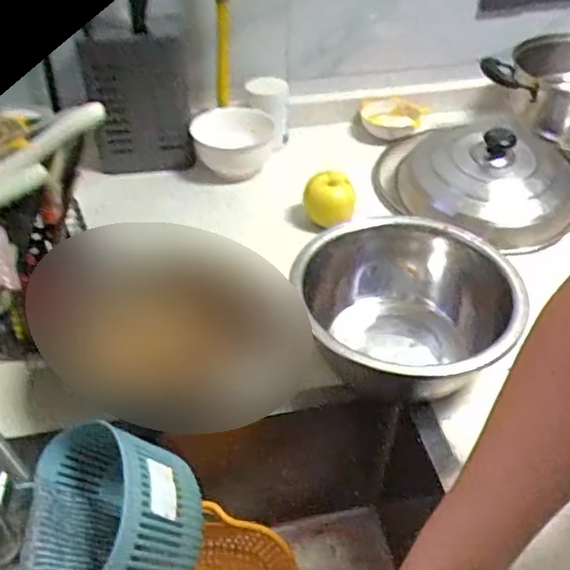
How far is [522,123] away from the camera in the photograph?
0.957 meters

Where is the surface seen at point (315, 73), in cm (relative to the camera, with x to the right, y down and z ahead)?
(5.5, -37.5, 108.2)

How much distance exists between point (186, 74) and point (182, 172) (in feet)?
0.469

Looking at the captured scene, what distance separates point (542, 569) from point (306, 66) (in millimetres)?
848

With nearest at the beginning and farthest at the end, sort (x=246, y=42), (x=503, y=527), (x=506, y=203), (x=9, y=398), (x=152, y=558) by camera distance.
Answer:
1. (x=503, y=527)
2. (x=152, y=558)
3. (x=9, y=398)
4. (x=506, y=203)
5. (x=246, y=42)

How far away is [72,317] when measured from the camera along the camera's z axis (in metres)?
0.613

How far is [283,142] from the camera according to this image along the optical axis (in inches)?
39.45

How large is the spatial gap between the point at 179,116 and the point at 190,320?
0.427 meters

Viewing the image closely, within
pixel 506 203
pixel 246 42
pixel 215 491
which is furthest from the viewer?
pixel 246 42

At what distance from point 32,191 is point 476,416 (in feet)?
1.672

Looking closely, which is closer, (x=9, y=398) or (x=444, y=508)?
(x=444, y=508)

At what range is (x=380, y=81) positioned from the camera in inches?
39.98

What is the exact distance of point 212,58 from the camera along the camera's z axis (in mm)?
922

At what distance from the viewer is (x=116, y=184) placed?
923 millimetres

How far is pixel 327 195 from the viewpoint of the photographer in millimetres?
823

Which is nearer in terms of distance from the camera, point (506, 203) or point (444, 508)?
point (444, 508)

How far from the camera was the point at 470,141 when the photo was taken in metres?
0.831

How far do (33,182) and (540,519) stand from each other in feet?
1.801

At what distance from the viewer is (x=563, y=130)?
0.895 meters

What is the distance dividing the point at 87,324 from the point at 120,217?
30.6cm

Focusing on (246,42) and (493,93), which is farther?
(493,93)

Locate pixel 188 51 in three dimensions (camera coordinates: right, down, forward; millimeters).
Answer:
(-141, -341, 890)

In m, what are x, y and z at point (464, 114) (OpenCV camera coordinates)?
(0.312, -0.296, 1.056)
